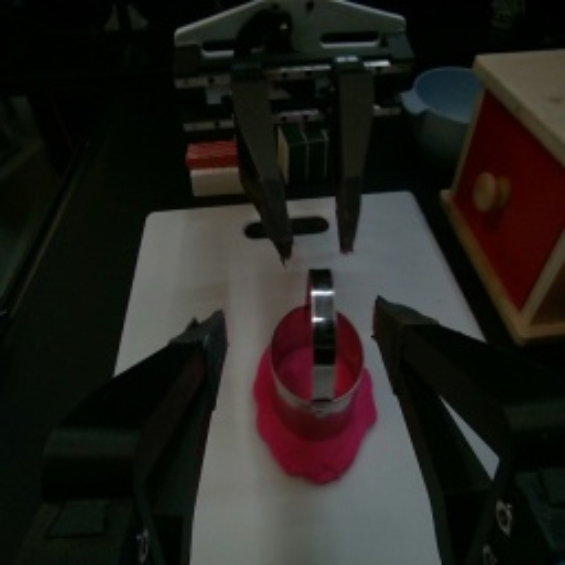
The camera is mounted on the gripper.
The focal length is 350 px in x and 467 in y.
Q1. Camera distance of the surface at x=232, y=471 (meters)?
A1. The surface at x=232, y=471 sits about 0.216 m away.

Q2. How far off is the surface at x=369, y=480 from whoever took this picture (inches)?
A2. Estimated at 8.4 in.

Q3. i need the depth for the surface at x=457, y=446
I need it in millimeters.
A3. It's about 107 mm away.

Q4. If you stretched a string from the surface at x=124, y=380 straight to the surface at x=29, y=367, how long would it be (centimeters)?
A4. Best guess: 22.5 cm.

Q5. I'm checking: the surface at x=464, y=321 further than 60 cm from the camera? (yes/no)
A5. No

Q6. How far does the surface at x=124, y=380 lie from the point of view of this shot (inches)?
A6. The camera is 3.5 in from the surface at x=124, y=380.

